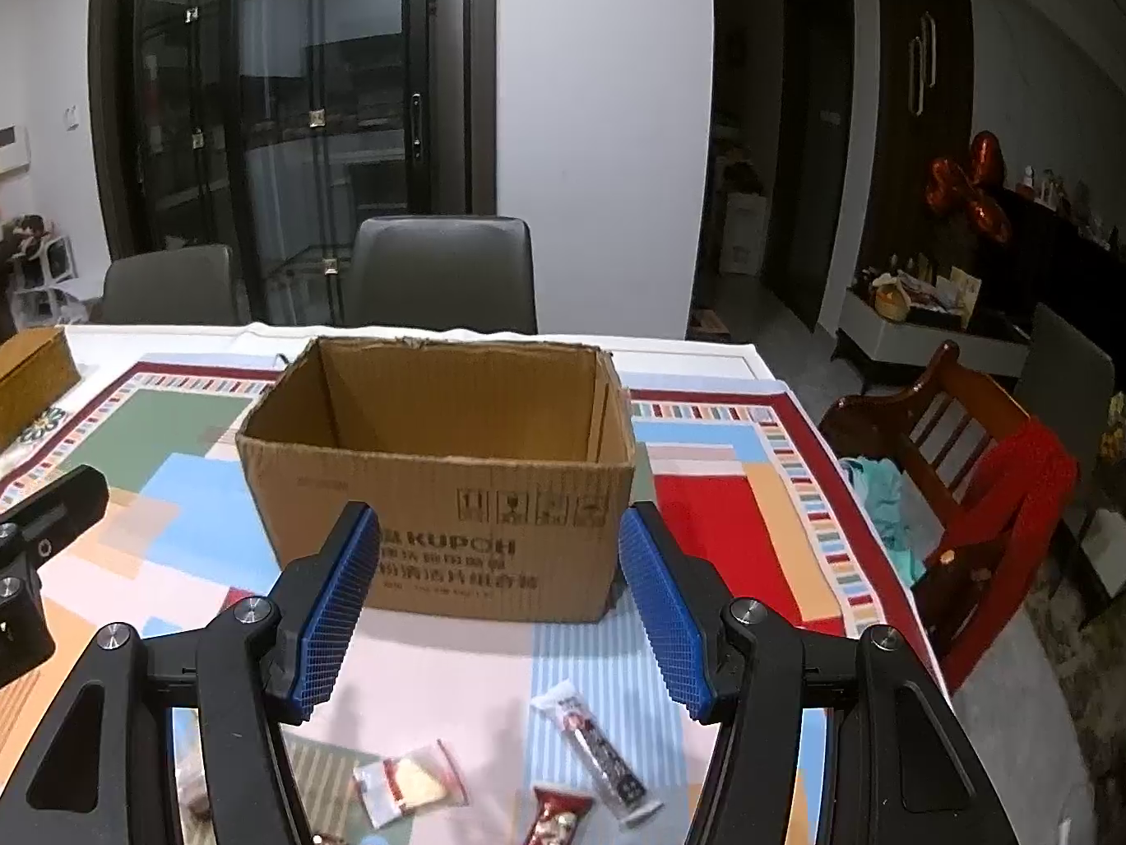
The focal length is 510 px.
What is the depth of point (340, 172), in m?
1.49
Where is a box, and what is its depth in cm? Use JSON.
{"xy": [489, 492], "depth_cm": 26.3}
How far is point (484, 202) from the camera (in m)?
1.39
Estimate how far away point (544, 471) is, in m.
0.25
